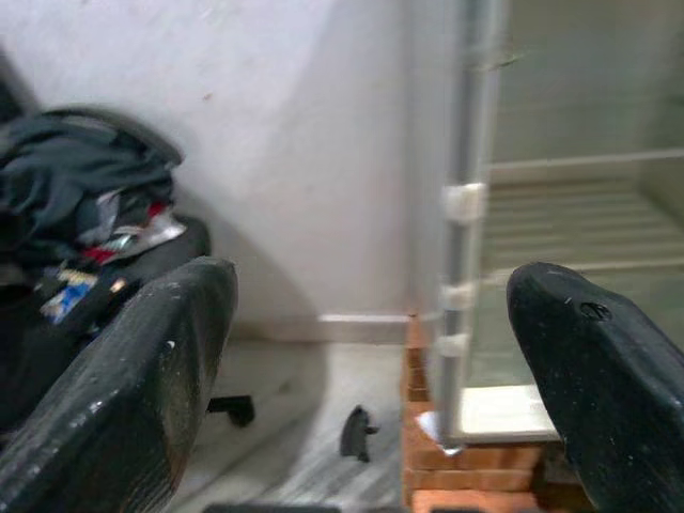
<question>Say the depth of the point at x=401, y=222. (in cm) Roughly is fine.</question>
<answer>About 95 centimeters</answer>
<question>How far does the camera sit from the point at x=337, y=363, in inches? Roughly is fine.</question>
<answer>About 43 inches</answer>
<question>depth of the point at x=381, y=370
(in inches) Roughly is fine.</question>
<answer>About 42 inches</answer>
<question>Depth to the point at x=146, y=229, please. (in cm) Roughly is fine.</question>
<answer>About 74 centimeters</answer>
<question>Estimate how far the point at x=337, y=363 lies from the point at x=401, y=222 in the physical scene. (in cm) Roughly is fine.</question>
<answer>About 40 centimeters</answer>
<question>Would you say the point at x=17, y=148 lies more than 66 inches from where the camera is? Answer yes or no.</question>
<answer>No</answer>
